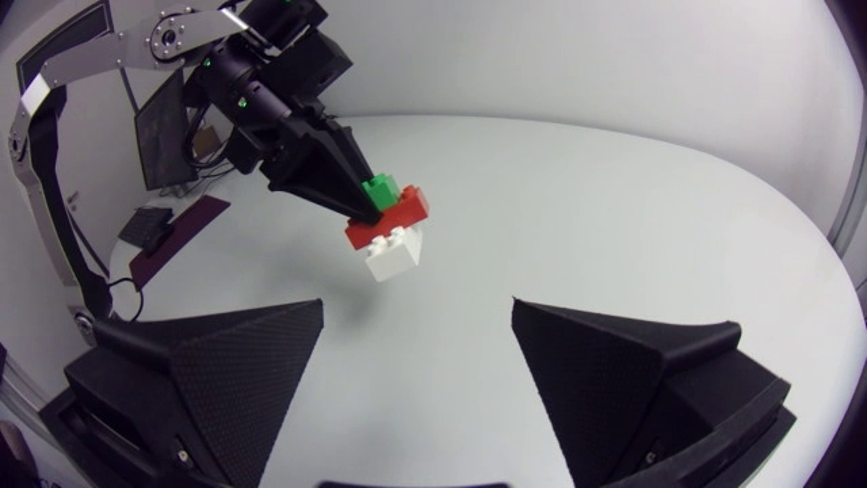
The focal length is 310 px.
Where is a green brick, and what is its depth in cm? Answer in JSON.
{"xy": [382, 190], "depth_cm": 21.9}
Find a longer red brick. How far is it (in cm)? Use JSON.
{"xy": [389, 216], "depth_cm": 22.5}
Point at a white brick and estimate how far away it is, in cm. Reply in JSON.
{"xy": [394, 254], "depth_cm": 20.4}
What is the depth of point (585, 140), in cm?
56.8
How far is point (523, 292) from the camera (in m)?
0.32
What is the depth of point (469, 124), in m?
0.74
